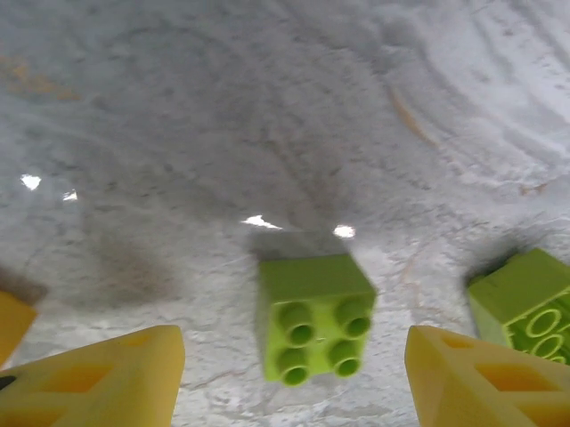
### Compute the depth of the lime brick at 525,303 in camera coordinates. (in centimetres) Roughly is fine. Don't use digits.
twelve centimetres

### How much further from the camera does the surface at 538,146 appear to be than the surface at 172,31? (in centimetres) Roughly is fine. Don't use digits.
four centimetres

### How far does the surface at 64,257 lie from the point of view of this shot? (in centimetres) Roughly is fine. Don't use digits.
nine centimetres

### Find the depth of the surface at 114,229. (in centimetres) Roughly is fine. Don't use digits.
nine centimetres

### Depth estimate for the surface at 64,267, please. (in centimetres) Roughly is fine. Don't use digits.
nine centimetres

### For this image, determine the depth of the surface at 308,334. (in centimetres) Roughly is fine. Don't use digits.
ten centimetres

